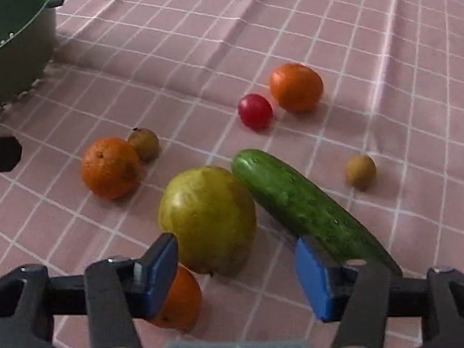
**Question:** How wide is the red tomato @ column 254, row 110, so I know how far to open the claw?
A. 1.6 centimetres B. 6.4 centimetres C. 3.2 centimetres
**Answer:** C

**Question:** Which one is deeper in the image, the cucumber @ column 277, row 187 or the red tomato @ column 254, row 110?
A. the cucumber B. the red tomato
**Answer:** B

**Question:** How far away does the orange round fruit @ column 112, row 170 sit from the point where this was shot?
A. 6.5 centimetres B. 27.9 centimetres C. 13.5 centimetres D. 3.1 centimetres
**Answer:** B

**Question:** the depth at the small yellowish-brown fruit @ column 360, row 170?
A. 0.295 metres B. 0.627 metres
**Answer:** A

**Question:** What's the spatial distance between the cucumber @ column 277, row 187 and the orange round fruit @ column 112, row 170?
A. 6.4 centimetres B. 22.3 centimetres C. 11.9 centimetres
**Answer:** C

